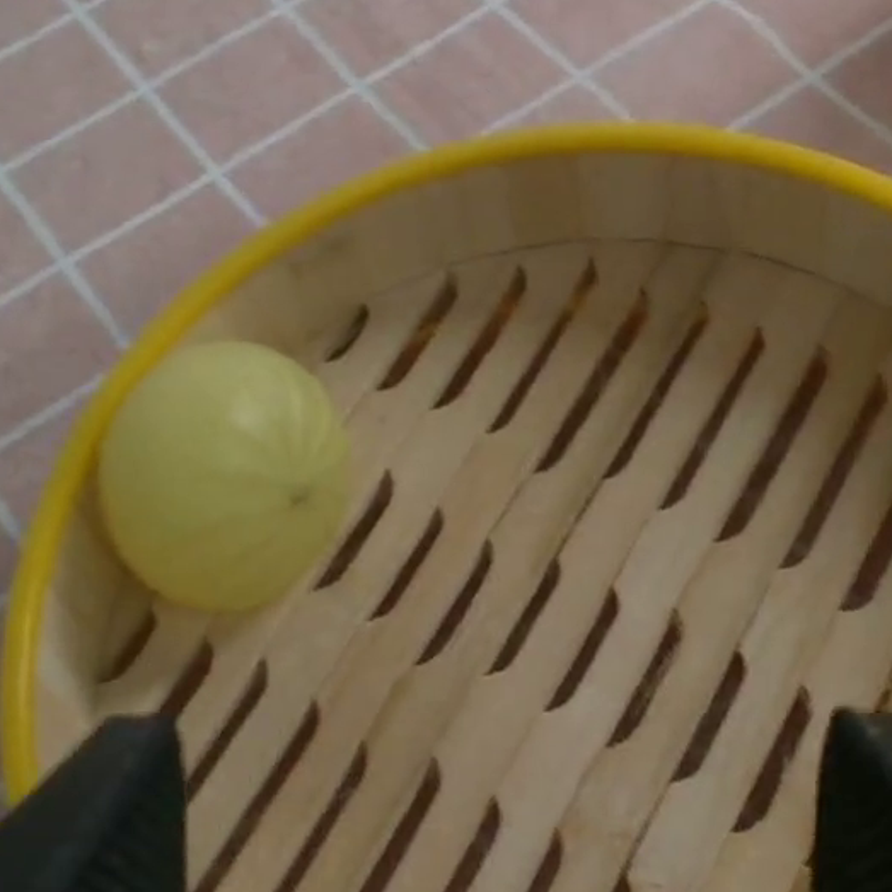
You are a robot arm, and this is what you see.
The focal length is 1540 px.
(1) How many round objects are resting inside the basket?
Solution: One.
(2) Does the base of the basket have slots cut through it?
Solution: Yes, it does.
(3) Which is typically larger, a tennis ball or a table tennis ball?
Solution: A tennis ball.
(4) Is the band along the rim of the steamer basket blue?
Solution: No, the band along the rim is yellow.
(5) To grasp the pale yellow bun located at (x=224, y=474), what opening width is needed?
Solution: Approx. 54 mm
